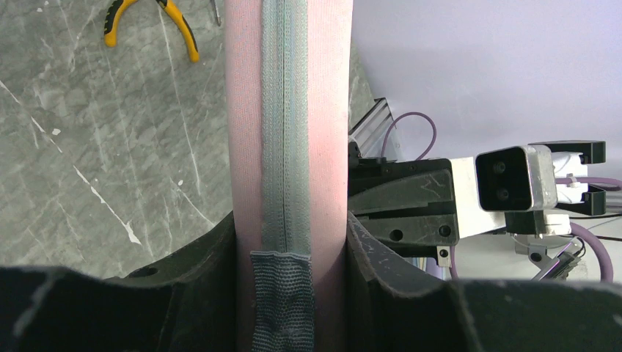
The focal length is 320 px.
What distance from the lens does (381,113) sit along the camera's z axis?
2.643 ft

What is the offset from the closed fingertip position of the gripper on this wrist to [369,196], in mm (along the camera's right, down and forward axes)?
(45, -6, 58)

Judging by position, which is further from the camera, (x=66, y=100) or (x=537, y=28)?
(x=537, y=28)

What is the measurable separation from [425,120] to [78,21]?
699 mm

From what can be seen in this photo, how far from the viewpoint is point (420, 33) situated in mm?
666

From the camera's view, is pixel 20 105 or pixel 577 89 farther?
pixel 577 89

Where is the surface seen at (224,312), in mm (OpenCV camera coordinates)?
(-27, 42, 98)

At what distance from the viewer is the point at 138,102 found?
383mm

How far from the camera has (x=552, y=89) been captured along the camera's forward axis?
0.60 metres

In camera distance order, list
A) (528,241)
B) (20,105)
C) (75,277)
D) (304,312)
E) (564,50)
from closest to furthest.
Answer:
(75,277), (304,312), (20,105), (564,50), (528,241)

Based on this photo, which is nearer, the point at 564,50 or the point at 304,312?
the point at 304,312

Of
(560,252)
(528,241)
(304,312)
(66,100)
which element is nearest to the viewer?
(304,312)

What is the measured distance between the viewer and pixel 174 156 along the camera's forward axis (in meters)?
0.41

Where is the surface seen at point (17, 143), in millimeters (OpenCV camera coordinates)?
(-283, -33, 302)

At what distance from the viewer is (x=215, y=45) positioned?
0.46m

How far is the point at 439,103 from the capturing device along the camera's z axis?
739 millimetres

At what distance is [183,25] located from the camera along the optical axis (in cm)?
41.2

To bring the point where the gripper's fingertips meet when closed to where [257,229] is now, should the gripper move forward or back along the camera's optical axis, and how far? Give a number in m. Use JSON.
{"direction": "back", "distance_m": 0.048}

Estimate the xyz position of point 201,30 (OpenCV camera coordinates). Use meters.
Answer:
(-0.154, -0.209, 0.445)

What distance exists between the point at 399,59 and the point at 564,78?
315 mm

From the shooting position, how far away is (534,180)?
19.3cm

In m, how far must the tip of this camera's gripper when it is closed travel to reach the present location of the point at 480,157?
0.15

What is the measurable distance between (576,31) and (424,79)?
271 mm

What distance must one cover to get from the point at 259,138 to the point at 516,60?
2.250 ft

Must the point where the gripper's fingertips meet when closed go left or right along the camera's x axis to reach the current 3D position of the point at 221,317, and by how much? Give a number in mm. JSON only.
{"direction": "left", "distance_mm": 21}

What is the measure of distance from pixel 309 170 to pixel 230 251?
3.7 centimetres

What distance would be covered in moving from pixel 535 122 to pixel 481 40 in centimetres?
20.5
